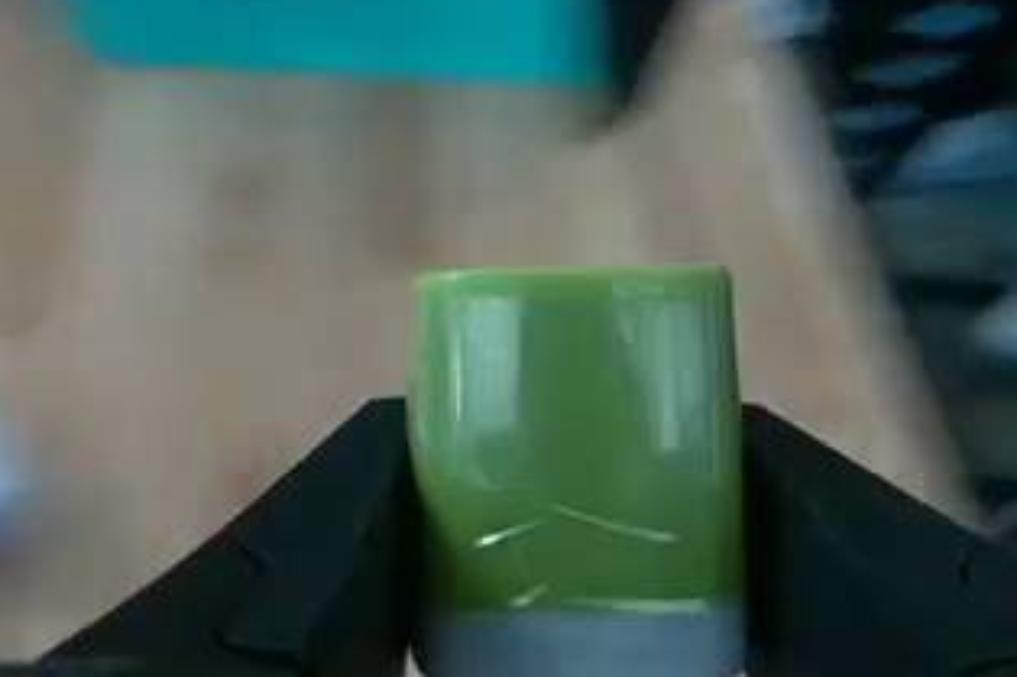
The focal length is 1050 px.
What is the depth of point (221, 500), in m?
0.32
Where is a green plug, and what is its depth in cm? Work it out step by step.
Location: (574, 474)
Endpoints: (417, 484), (741, 476)
Span in pixels = √((741 − 417)² + (484 − 476)²) = 324 px
Physical span ≈ 2.8 cm
Depth = focal length × physical span ÷ span in pixels = 1050 × 2.8 ÷ 324 = 9.1 cm
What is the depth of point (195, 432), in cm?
32.7
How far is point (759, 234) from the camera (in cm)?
46.2
